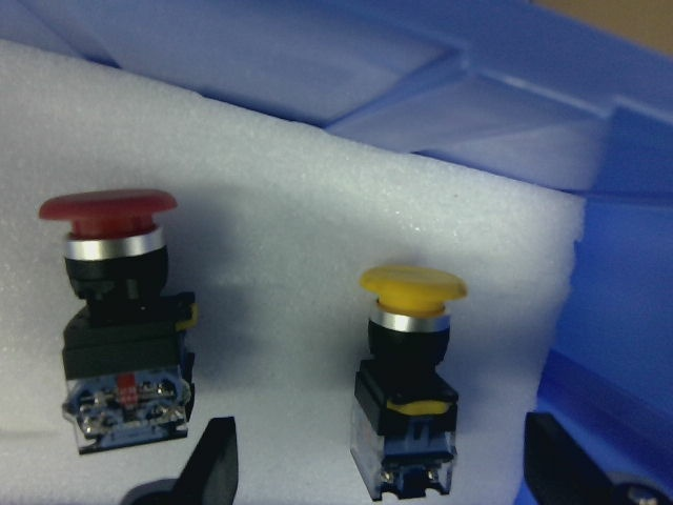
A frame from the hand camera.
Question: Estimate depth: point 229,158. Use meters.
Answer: 0.174

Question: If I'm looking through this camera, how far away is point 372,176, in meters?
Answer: 0.187

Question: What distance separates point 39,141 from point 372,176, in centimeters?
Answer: 11.5

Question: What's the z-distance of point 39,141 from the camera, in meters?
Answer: 0.161

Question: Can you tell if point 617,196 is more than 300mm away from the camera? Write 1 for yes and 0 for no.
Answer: 0

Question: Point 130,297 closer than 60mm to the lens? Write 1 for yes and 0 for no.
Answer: 0

